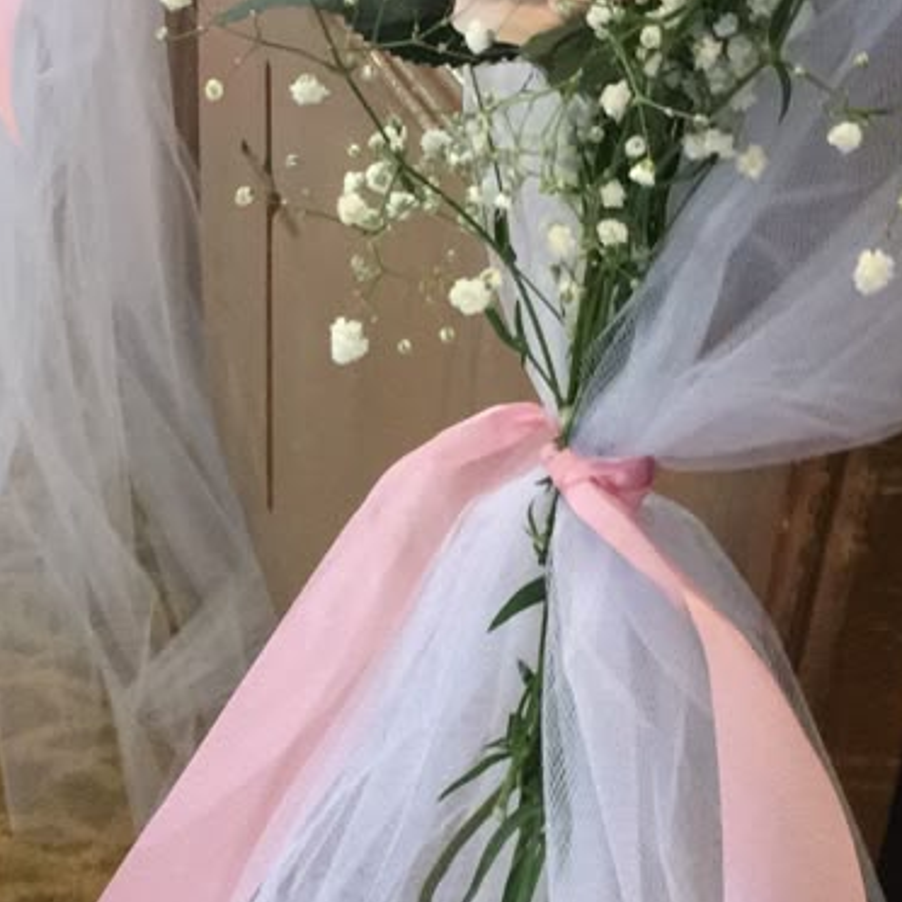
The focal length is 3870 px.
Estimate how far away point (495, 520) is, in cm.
100.4
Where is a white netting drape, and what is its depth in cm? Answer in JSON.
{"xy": [88, 180], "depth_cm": 160.1}
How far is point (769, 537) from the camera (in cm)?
103.5
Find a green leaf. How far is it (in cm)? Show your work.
Location: (374, 3)
Edge pixels: (233, 3), (452, 15)
Apparent span = sqrt((452 - 233)**2 + (15 - 3)**2) = 219 px
Actual span ~ 5.3 cm
Distance from the camera = focal length * actual span / apparent span = 3870 * 5.3 / 219 = 93.7 cm
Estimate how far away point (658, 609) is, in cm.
96.8
